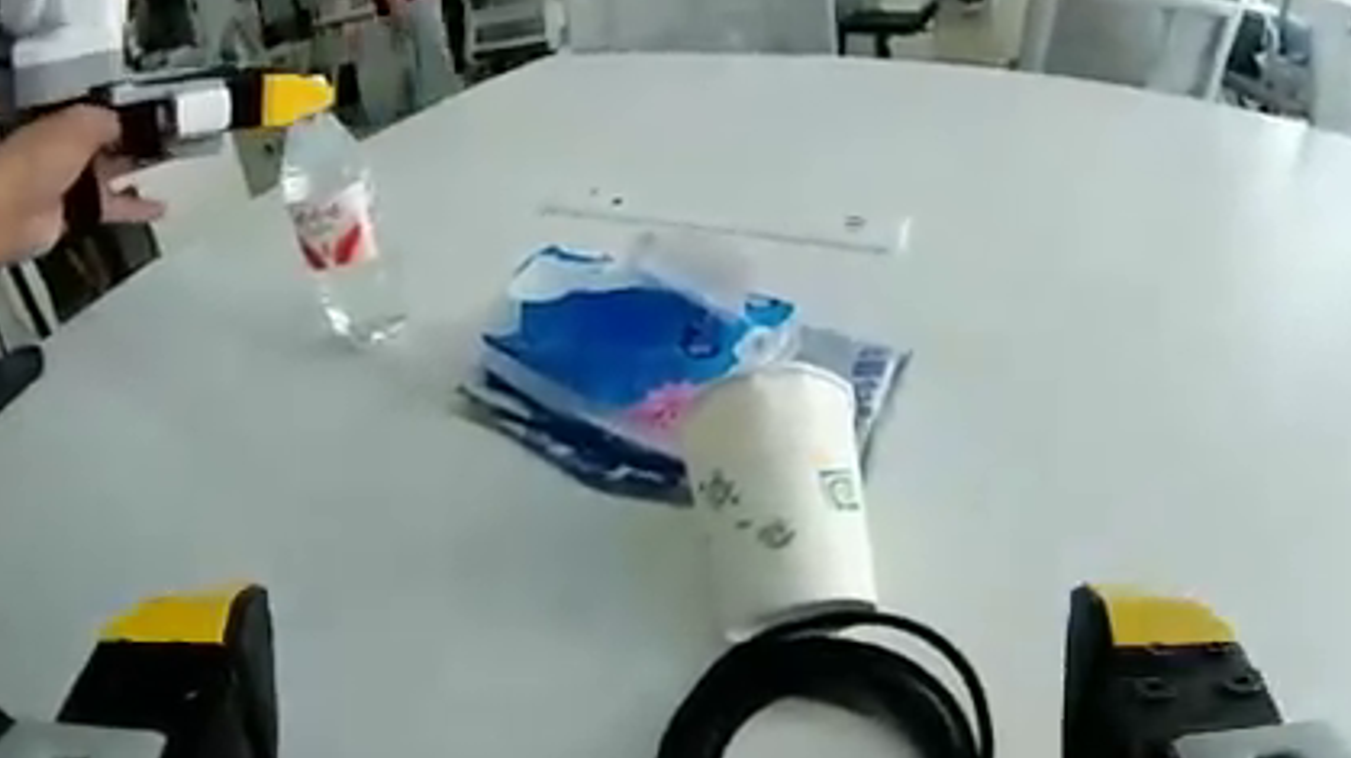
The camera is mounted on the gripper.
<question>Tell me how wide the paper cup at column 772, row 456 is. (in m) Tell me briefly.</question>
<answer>Approximately 0.055 metres.</answer>
